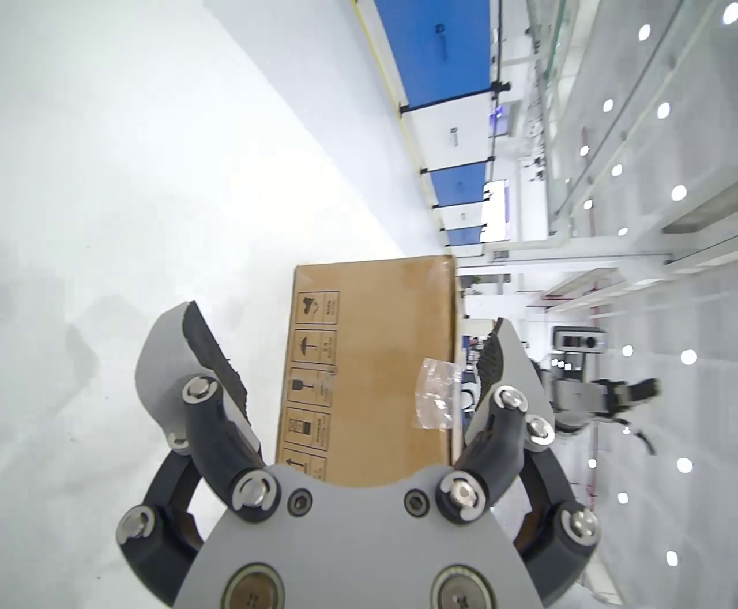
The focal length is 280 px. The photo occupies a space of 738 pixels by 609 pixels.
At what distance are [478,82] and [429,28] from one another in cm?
86.8

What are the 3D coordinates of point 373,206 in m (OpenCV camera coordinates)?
(0.137, -0.947, 2.502)

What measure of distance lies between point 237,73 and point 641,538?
8582mm

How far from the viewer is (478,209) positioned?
5.66 m

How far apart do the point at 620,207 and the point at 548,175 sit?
162.4 centimetres

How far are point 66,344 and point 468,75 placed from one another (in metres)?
3.86

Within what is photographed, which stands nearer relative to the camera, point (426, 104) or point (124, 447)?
point (124, 447)

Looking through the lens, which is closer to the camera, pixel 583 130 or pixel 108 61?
pixel 108 61

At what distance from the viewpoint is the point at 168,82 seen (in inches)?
6.62

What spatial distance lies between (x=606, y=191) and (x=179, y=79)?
8.32 metres

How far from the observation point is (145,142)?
158 mm

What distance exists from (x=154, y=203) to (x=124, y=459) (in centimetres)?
15.0

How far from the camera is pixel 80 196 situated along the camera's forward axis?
0.13 metres

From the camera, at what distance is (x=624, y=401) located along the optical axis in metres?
0.32

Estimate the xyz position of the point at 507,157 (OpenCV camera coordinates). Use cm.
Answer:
(359.8, -372.4, 652.4)

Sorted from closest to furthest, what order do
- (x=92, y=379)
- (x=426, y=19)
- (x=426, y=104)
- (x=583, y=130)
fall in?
(x=92, y=379), (x=426, y=19), (x=426, y=104), (x=583, y=130)

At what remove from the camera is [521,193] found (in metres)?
6.44

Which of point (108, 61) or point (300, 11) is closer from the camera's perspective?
point (108, 61)

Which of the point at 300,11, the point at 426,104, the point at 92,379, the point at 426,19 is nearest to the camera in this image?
the point at 92,379

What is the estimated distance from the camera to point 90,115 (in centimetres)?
13.3

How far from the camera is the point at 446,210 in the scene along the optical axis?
574.1 centimetres

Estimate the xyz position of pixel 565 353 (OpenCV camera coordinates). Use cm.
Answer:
(31.3, 6.5, 40.8)

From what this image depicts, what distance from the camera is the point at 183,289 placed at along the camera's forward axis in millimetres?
180
